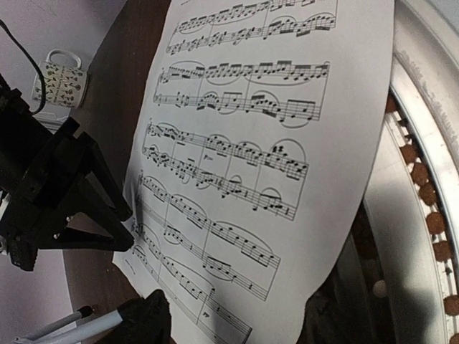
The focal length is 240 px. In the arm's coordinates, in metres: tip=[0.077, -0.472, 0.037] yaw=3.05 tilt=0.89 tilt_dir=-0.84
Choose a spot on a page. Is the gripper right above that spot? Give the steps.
Page: at (260, 121)
Spot straight below the gripper: (269, 291)
Offset right in the image ≈ -0.003 m
Offset up in the image ≈ 0.086 m
Image right, in the arm's axes = (cos(yaw), sin(yaw)) = (cos(3.05), sin(3.05)) = (-0.996, 0.091)
Image up, in the arm's axes = (-sin(yaw), cos(yaw)) = (-0.091, -0.996)
Move = offset right * image right + offset up * image up = -0.003 * (-0.996, 0.091) + 0.086 * (-0.091, -0.996) = (-0.005, -0.086) m
Target = tip + move = (0.077, -0.472) + (-0.005, -0.086) = (0.072, -0.558) m
Distance to move = sqrt((-0.005)^2 + (-0.086)^2) = 0.086 m
Lined up (within 0.02 m)? 0.086 >= 0.02, so no
